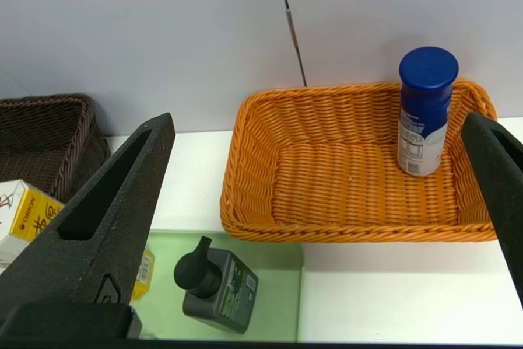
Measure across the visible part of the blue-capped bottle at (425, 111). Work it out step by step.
Physical size ≈ 4.3 cm
Edges: (400, 111), (448, 111)
Size in the image = 448 − 400 = 48 px
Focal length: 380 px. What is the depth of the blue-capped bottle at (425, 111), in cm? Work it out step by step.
Distance from the camera = focal length × physical size ÷ size in the image = 380 × 4.3 ÷ 48 = 34.0 cm
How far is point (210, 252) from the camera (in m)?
0.365
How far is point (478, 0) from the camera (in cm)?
36.0
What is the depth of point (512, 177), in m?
0.090
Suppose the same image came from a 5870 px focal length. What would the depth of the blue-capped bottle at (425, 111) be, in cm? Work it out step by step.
Distance from the camera = focal length × physical size ÷ size in the image = 5870 × 4.3 ÷ 48 = 525.9 cm
